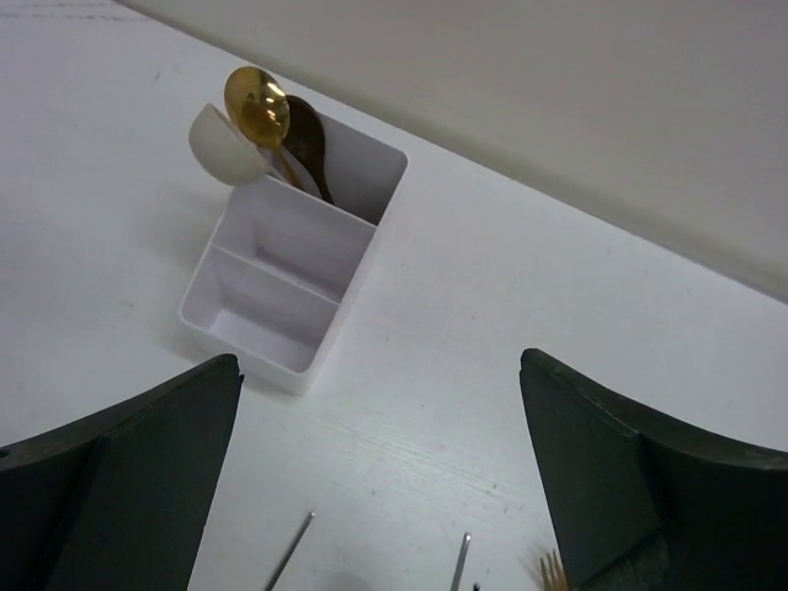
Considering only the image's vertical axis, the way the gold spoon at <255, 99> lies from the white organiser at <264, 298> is up.
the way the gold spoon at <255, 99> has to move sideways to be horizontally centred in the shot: right.
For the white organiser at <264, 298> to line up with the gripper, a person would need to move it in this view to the right.
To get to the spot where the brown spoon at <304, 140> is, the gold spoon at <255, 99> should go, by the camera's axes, 1.0 inches to the right, 0.6 inches down and 1.1 inches forward.
